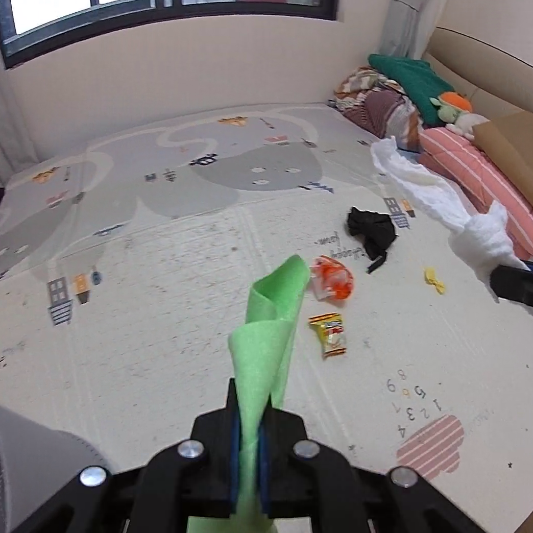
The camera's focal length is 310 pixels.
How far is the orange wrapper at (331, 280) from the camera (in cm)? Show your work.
Real size ~ 8.1 cm
Endpoints: (331, 300), (333, 258)
Size in the image = sqrt((333 - 331)**2 + (300 - 258)**2) = 42 px
Depth = focal length * real size / size in the image = 310 * 8.1 / 42 = 59.8 cm
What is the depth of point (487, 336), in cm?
56.0
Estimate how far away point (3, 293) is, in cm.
53.7
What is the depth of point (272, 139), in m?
1.007
